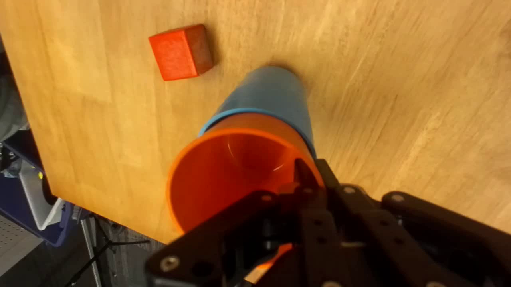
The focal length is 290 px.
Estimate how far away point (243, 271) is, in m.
0.109
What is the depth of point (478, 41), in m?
0.185
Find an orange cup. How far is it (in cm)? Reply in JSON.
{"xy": [236, 162], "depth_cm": 20.9}
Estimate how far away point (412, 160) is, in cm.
23.9
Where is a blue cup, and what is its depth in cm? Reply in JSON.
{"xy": [268, 94], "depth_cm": 17.1}
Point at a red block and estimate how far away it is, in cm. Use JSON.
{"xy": [180, 46], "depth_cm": 22.5}
